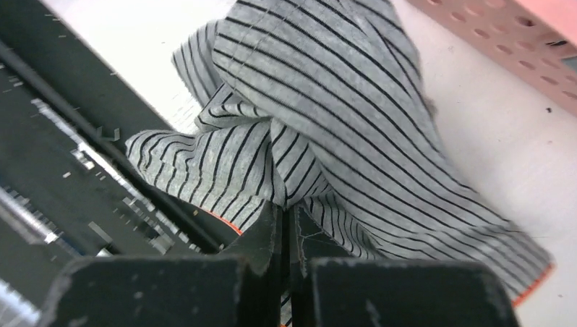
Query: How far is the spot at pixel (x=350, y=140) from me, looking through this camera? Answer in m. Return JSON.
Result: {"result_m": 0.133}
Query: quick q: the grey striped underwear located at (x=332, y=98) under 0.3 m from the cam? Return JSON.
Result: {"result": true}
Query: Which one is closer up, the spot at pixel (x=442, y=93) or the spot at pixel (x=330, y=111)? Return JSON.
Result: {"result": "spot at pixel (x=330, y=111)"}
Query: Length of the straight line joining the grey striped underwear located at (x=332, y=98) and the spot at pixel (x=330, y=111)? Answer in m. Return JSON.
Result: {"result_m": 0.005}
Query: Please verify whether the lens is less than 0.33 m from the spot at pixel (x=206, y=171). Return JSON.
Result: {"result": true}
